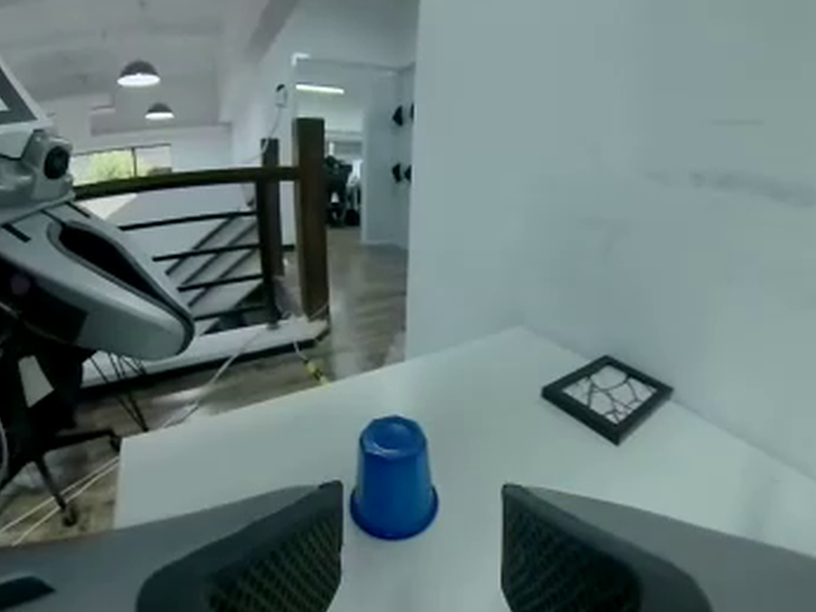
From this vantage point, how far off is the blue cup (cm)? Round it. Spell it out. twenty-four centimetres
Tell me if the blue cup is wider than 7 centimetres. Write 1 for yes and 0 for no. 0
